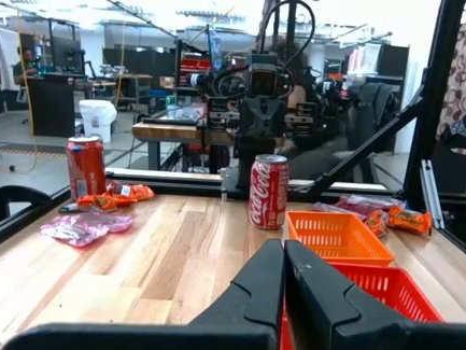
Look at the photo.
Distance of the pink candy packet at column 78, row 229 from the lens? 56.2 cm
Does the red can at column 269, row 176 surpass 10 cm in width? no
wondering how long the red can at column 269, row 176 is 12.9 cm
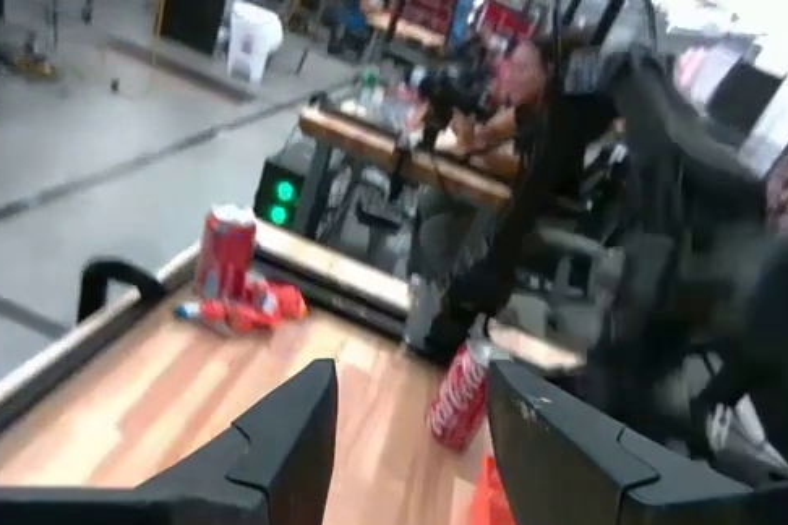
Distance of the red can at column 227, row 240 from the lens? 65.4 cm
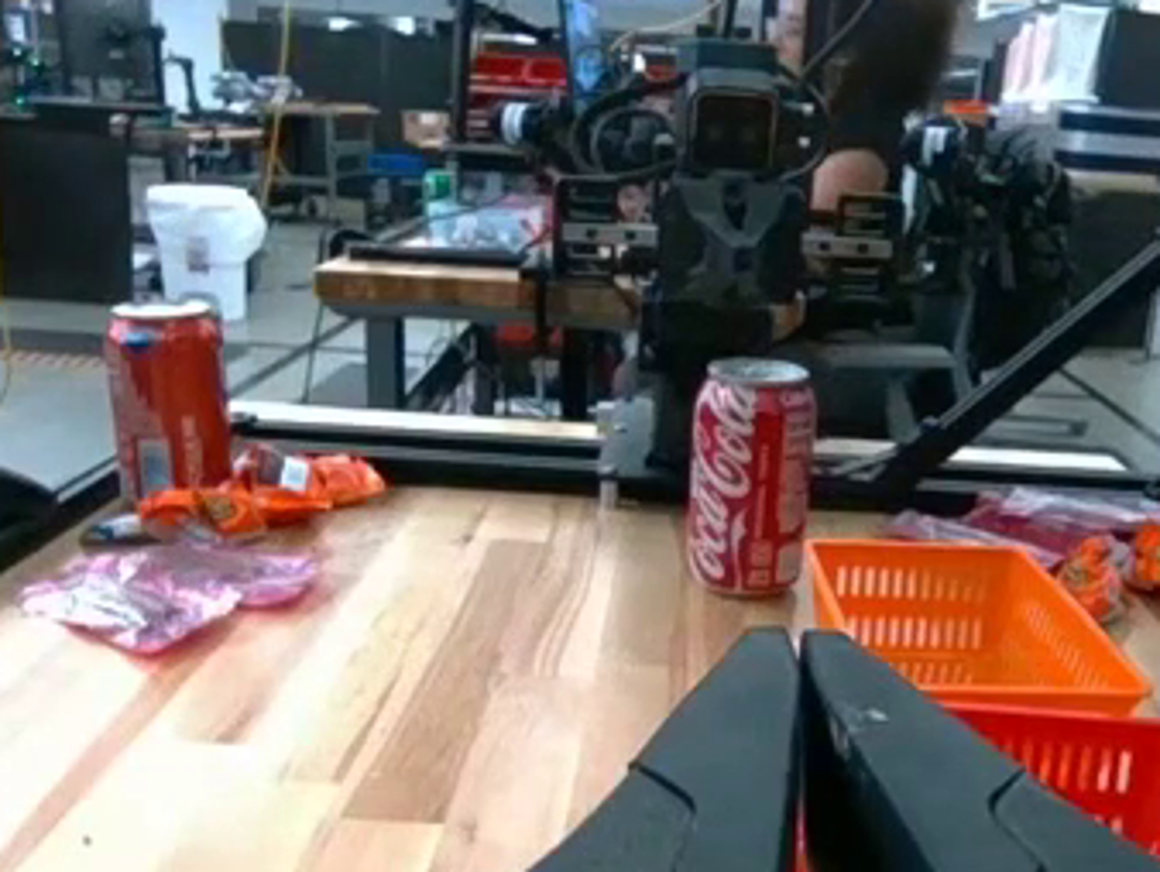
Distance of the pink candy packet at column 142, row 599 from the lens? 56.2 cm
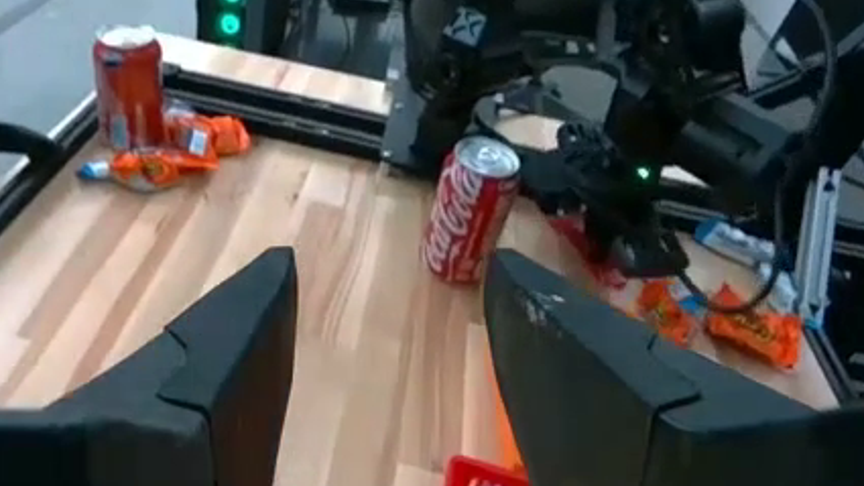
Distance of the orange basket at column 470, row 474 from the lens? 39.8 cm
